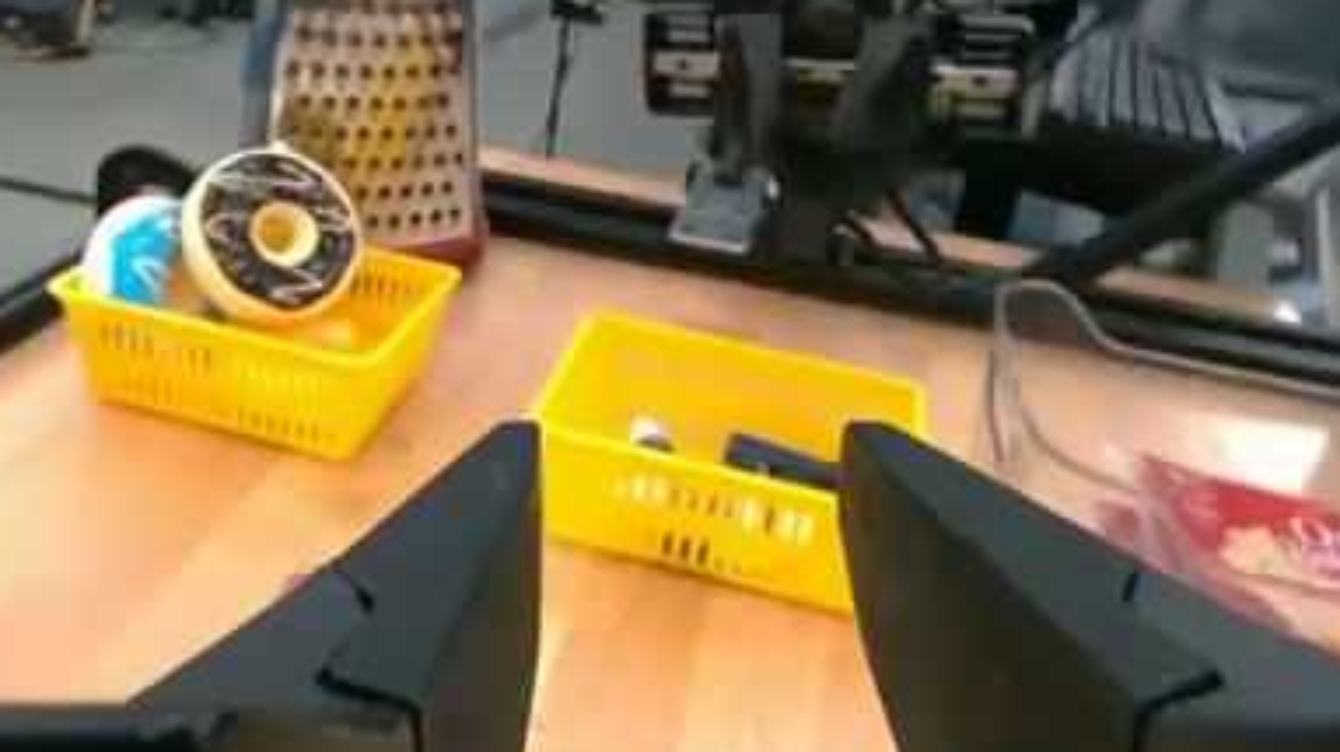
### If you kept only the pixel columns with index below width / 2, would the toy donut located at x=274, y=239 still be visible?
Yes.

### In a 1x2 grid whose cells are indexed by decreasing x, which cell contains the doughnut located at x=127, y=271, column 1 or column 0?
Column 1.

